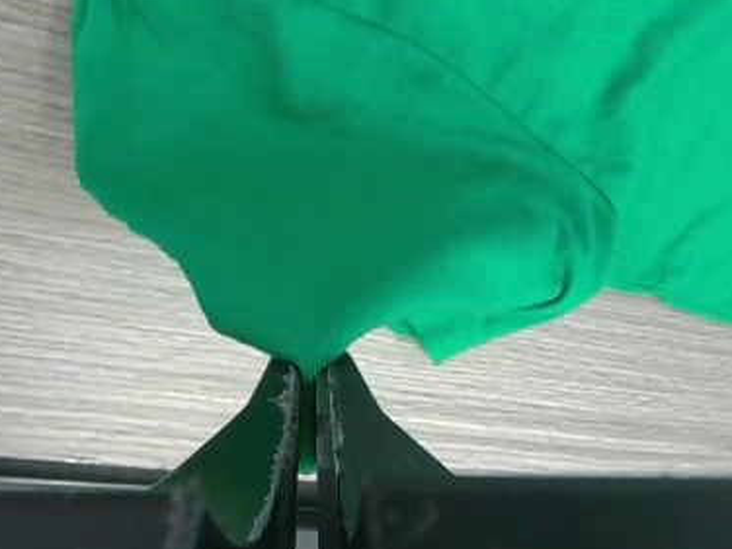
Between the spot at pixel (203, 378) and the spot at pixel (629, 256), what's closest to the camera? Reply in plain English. The nearer one is the spot at pixel (203, 378).
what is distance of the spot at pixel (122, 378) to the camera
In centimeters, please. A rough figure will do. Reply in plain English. 24 cm from the camera.
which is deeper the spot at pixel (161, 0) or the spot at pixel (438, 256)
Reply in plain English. Looks like the spot at pixel (438, 256).
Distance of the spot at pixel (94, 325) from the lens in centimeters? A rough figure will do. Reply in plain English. I'd estimate 23 cm.
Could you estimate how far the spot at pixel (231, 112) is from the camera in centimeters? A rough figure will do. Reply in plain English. Looks like 21 cm.
